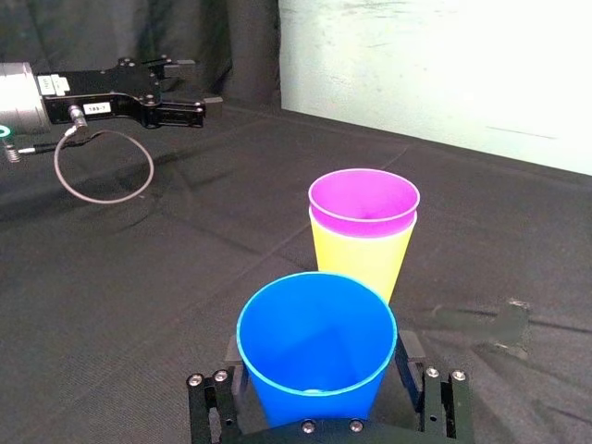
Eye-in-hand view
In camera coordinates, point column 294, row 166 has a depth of 46.8 cm.
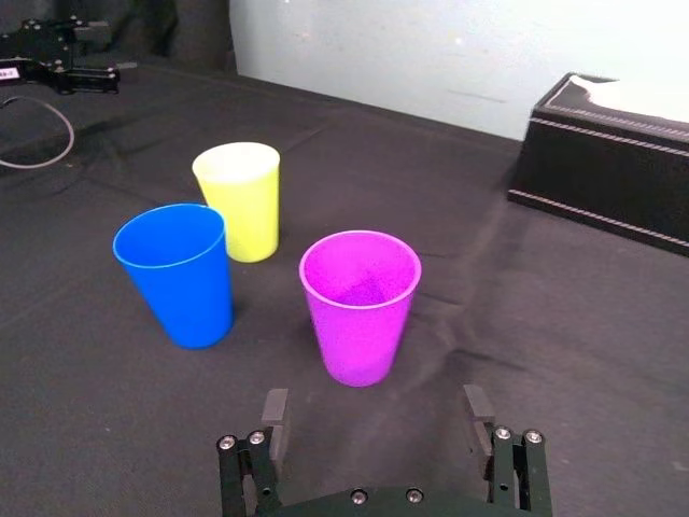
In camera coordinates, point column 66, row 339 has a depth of 29.2 cm.
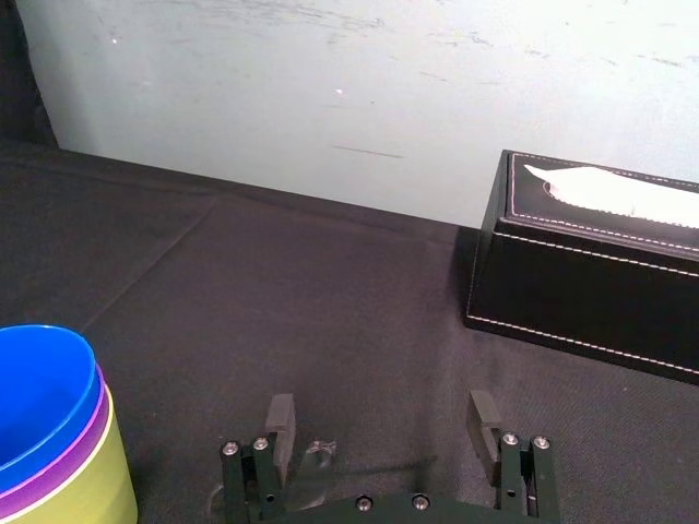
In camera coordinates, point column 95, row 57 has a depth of 74.6 cm.
